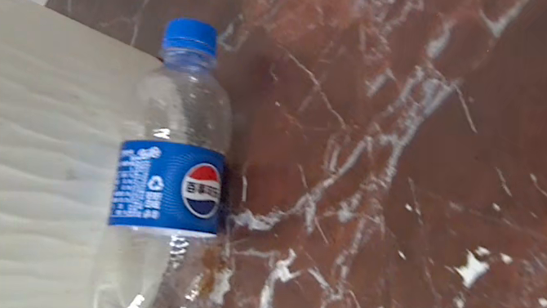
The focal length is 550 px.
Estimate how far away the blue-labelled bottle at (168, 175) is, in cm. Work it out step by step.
Real size ≈ 5.3 cm
Edge pixels: (119, 165), (222, 187)
Apparent size = √((222 − 119)² + (187 − 165)²) = 105 px
Depth = focal length × real size / apparent size = 550 × 5.3 / 105 = 27.8 cm
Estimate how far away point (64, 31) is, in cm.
34.2
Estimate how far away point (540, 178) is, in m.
0.200
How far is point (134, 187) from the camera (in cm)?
28.2
